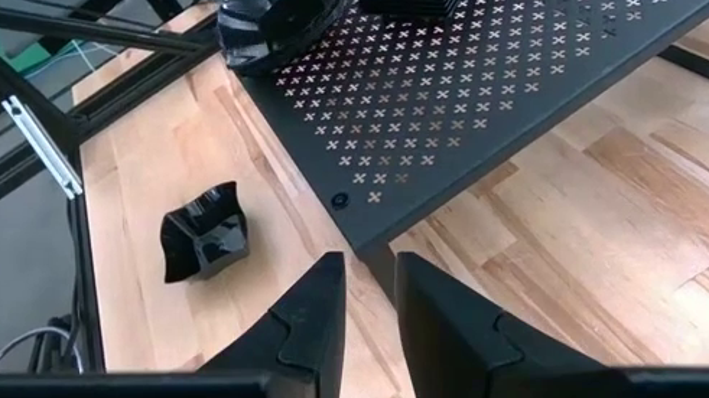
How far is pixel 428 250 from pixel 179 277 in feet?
0.742

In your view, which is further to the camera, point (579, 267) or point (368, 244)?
point (579, 267)

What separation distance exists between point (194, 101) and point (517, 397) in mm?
639

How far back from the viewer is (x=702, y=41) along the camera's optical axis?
15.87 inches

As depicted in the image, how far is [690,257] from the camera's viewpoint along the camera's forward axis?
313 mm

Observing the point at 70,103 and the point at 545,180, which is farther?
the point at 70,103

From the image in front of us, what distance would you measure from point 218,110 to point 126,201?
0.527 feet

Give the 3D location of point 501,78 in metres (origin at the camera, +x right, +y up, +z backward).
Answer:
(0.076, 0.063, -0.247)

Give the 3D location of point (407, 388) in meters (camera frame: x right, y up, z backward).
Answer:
(0.036, -0.130, -0.325)

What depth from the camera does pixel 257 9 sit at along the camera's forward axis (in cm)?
29.6

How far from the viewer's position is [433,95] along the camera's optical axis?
256 millimetres

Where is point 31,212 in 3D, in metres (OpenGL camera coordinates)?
(-1.459, -0.062, -2.028)

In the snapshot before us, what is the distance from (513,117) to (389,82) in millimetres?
78

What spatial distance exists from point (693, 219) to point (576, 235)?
0.072m

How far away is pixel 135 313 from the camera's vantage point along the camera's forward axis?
447 millimetres

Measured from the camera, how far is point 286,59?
1.020ft

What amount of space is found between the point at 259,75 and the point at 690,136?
0.320m

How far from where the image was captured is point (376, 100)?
0.883 ft

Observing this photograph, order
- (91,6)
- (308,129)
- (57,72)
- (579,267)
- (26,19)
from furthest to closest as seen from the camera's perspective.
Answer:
(57,72), (91,6), (26,19), (579,267), (308,129)

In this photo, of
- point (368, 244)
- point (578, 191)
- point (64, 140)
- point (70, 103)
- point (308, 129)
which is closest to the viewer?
point (368, 244)

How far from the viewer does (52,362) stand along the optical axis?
55.92 inches

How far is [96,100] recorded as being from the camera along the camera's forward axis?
0.691m

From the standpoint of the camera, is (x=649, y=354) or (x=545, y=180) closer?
(x=649, y=354)
